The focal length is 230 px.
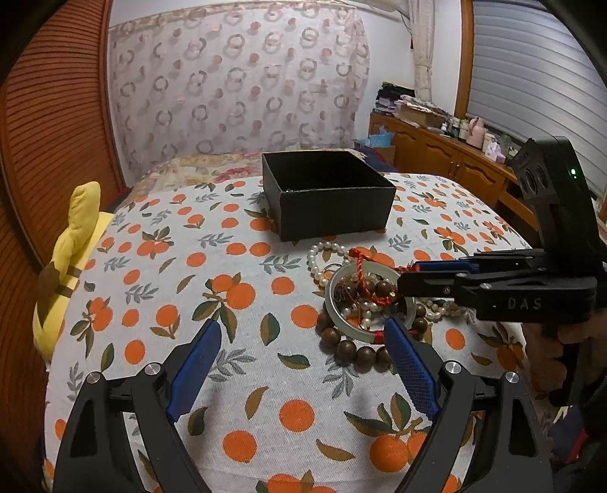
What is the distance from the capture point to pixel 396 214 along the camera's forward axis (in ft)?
0.985

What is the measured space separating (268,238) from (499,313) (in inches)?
8.45

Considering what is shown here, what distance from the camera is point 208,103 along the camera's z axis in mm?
1526

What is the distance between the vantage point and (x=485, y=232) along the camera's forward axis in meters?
0.291

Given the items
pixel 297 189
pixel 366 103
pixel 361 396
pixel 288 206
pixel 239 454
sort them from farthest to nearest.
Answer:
pixel 366 103 > pixel 297 189 > pixel 288 206 > pixel 361 396 > pixel 239 454

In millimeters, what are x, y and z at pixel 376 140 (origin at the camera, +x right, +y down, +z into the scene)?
(625, -1008, 1750)

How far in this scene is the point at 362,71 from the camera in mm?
1620

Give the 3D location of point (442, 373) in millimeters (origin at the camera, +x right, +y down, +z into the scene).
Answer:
(50, 41, 65)

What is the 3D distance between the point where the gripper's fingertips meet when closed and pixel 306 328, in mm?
40

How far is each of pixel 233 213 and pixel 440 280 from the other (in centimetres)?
23.9

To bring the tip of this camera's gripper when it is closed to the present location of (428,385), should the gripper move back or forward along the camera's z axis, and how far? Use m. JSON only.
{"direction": "back", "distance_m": 0.067}

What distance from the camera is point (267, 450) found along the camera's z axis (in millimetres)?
100

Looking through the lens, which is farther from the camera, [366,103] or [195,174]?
[366,103]

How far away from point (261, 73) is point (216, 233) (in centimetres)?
198.7

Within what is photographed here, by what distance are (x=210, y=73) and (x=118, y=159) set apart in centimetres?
112.2

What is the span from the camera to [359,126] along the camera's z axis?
204.4 cm

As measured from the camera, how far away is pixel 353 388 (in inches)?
5.24

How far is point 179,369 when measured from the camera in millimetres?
71

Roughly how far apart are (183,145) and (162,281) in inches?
80.05

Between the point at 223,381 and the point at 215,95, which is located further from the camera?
the point at 215,95

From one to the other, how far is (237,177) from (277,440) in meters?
1.135

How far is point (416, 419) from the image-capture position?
11.3cm

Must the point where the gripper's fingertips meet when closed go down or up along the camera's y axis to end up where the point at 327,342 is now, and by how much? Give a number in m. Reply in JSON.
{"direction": "down", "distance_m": 0.024}

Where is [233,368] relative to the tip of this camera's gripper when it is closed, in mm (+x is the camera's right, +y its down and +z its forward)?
(-46, 39, 8)

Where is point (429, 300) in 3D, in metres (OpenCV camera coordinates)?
(0.113, 0.038, 0.186)

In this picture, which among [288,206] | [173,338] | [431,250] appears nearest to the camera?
[173,338]

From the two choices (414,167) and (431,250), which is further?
(414,167)
